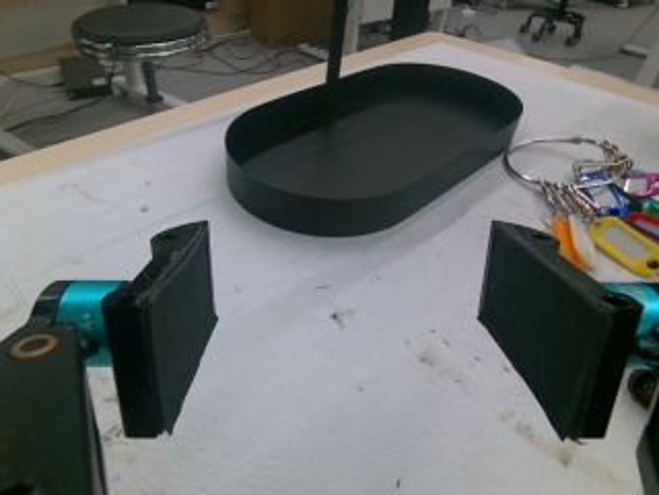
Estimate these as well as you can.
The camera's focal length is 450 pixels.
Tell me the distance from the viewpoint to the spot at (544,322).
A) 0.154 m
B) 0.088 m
B
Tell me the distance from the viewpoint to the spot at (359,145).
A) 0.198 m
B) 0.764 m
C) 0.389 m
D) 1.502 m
C
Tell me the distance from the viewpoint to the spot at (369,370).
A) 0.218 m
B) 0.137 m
A
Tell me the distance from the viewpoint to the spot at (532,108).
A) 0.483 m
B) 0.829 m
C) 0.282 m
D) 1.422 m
A
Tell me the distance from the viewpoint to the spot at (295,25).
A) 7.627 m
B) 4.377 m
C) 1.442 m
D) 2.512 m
D
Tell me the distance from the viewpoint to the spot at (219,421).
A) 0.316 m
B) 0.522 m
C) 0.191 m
C
